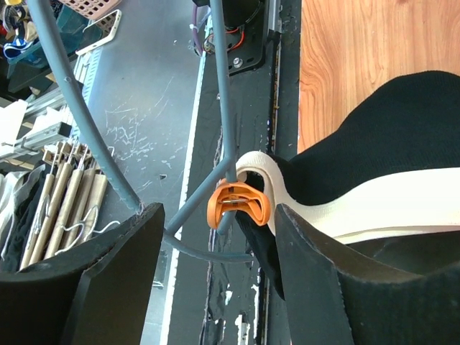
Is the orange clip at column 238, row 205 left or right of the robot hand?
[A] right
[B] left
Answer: [A] right
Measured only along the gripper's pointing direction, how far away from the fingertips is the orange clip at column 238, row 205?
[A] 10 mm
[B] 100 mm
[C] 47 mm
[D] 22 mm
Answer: [D] 22 mm
